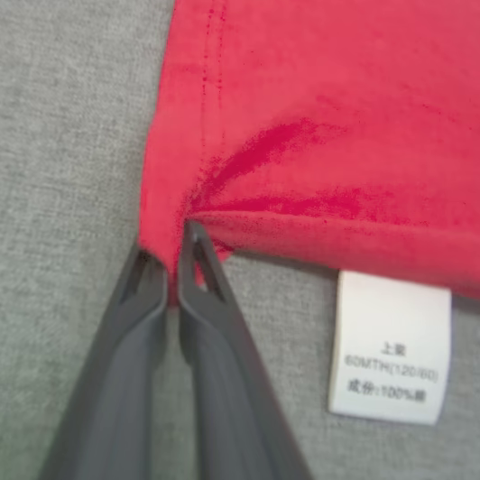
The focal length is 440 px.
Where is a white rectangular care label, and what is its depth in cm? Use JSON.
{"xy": [390, 347], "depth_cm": 9.9}
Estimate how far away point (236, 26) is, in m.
0.148
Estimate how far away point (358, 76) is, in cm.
14.3
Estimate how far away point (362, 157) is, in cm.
12.4
